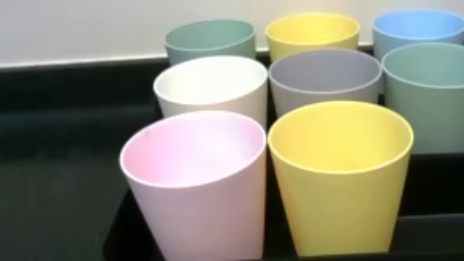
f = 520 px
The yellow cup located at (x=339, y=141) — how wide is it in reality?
0.065 m.

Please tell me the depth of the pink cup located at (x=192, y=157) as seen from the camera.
0.311 m.

